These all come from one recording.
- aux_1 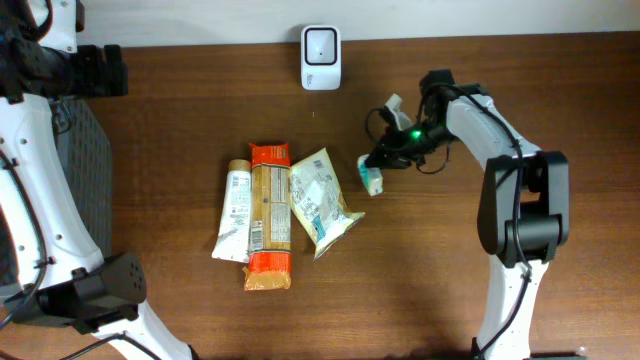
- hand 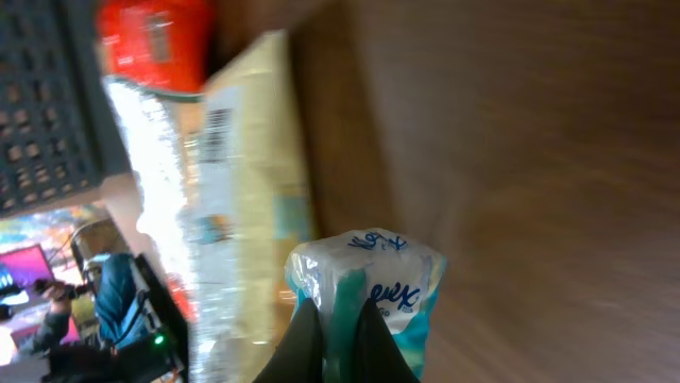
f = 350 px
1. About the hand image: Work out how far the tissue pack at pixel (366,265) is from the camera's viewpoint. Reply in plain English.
As far as I can tell, the tissue pack at pixel (366,265) is 9.2 centimetres from the camera.
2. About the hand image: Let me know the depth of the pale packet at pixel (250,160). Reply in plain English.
Seen from the camera, the pale packet at pixel (250,160) lies at a depth of 15.7 centimetres.
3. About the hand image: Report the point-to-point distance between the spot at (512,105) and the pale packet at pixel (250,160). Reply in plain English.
The Euclidean distance from the spot at (512,105) to the pale packet at pixel (250,160) measures 10.7 centimetres.
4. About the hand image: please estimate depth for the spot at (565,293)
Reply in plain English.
The range from the camera to the spot at (565,293) is 10.5 centimetres.
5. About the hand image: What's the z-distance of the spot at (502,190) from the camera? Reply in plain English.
Looking through the camera, the spot at (502,190) is about 11.2 centimetres away.
